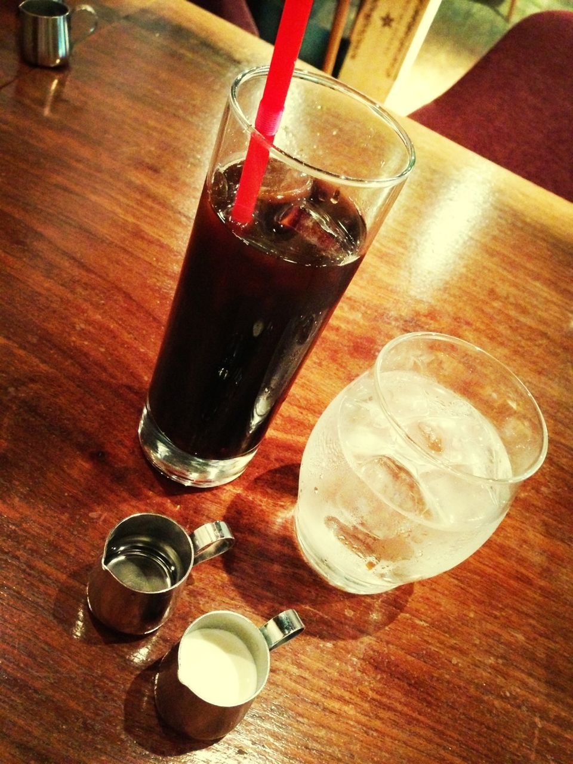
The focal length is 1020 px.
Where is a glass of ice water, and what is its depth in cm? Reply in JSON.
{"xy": [415, 463], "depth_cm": 33.6}
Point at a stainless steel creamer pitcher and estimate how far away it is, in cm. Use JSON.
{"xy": [148, 569], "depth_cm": 35.7}
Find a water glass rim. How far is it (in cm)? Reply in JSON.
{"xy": [427, 453], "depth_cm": 32.9}
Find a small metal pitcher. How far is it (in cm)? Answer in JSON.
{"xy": [205, 711], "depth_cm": 31.5}
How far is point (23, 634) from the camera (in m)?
0.335
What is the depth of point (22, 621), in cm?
33.7
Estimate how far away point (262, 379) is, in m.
0.362
